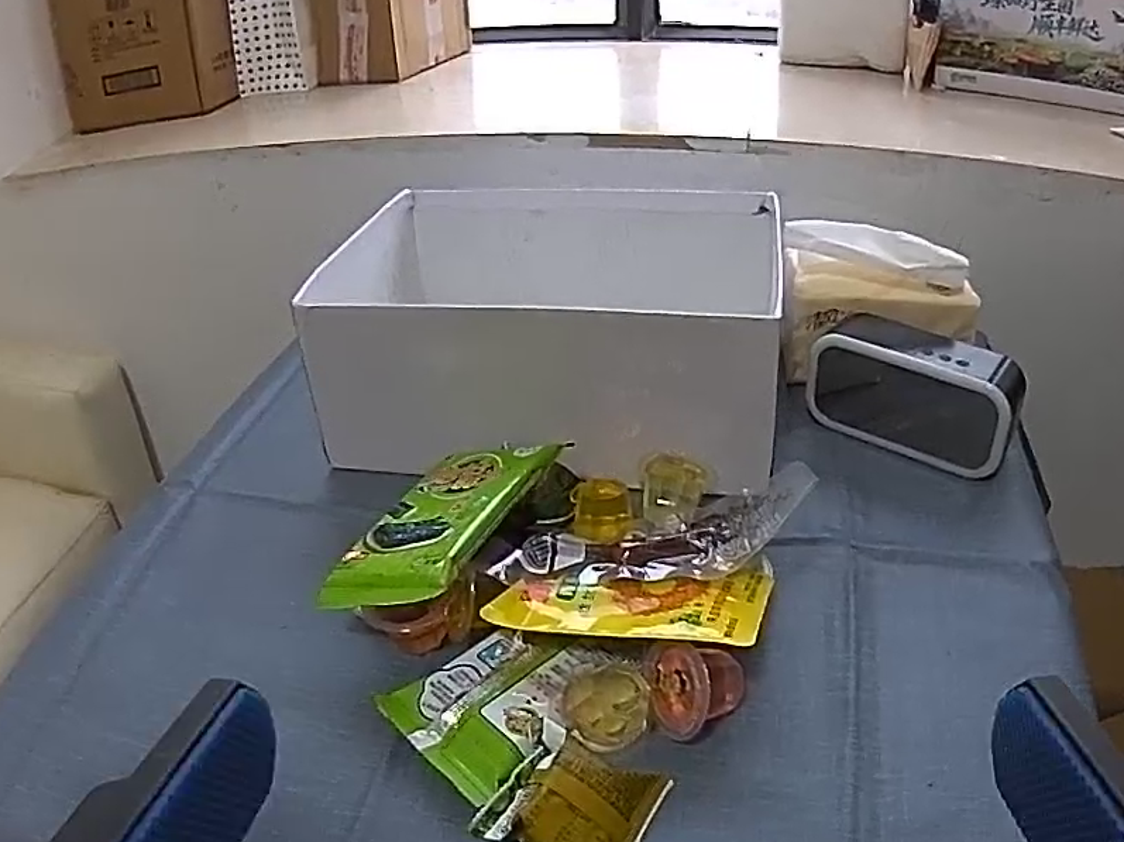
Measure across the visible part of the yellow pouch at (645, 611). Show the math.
True span ≈ 12.4 cm
Endpoints: (492, 624), (766, 602)
Apparent span = sqrt((766 - 492)^2 + (624 - 602)^2) = 275 px
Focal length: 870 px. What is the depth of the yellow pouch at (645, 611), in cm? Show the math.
Depth = focal length * true span / apparent span = 870 * 12.4 / 275 = 39.2 cm
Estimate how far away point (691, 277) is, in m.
0.65
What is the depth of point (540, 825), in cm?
30.9
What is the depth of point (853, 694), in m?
0.39
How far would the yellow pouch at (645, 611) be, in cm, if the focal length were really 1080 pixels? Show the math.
Depth = focal length * true span / apparent span = 1080 * 12.4 / 275 = 48.7 cm
